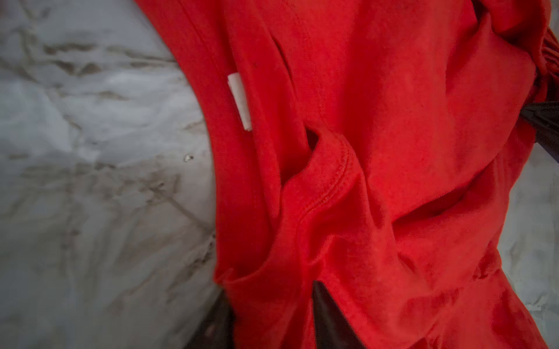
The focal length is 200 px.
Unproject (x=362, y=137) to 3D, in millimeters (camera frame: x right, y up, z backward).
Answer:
(50, 24, -113)

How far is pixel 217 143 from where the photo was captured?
0.315 ft

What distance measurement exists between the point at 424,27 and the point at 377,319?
0.543 ft

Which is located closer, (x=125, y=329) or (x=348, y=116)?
(x=125, y=329)

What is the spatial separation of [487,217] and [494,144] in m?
0.066

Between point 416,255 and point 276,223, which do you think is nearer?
point 276,223

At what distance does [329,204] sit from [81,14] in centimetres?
13.1

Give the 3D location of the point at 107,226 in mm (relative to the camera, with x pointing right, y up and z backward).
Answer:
(-68, -17, -79)

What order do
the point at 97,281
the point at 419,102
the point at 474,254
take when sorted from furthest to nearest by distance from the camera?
the point at 474,254 > the point at 419,102 > the point at 97,281

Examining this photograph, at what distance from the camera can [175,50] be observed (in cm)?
9.0

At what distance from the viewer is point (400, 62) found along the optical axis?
113 millimetres

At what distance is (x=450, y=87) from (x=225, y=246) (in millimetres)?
209

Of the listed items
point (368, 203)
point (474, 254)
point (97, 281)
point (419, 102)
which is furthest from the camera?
point (474, 254)

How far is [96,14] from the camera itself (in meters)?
0.081

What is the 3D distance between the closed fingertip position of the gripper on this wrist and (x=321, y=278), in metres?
0.027

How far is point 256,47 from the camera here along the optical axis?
3.61 inches

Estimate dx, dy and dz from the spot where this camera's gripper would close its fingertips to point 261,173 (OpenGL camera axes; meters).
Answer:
(-0.006, 0.054, -0.001)

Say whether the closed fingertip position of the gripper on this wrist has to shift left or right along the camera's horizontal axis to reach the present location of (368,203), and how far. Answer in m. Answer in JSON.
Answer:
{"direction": "right", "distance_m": 0.048}

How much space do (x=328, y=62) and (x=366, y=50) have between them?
0.079 ft

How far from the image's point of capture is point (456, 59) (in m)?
0.170

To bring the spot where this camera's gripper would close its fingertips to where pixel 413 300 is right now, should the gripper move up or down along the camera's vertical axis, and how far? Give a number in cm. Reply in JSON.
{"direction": "down", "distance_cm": 2.7}

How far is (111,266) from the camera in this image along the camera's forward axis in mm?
79

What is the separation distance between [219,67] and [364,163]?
0.090 metres

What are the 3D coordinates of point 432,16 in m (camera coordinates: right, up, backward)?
(0.097, 0.096, -0.122)

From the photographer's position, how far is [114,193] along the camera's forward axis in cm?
8.1

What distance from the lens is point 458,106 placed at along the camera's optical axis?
0.166m

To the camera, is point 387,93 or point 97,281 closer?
point 97,281
